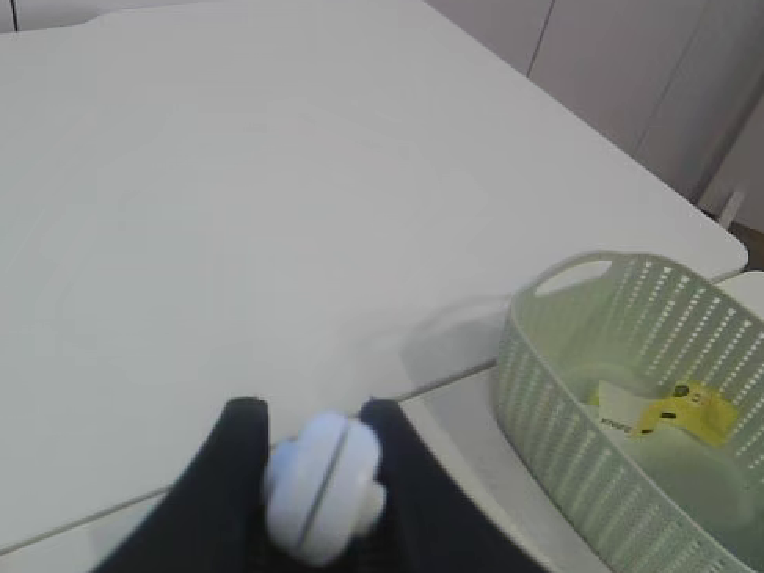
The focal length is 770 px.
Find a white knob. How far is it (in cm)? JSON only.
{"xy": [323, 498], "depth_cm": 8.8}
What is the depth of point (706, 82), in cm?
160.0
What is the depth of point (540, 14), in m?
1.23
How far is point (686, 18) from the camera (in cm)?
142.0
